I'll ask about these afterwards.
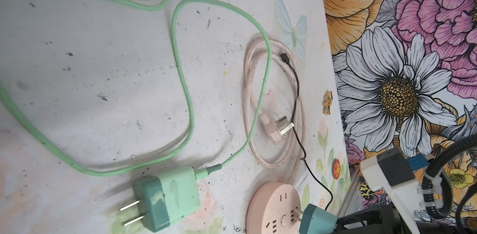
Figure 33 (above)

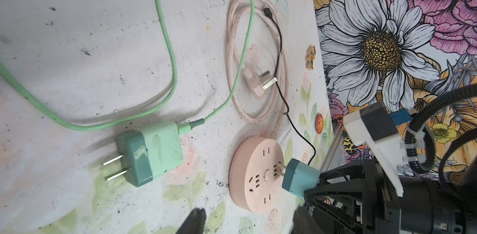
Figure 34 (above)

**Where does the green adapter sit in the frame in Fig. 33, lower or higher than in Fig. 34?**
lower

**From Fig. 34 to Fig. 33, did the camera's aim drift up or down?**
up

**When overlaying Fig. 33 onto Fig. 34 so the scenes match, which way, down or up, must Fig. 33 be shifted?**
up

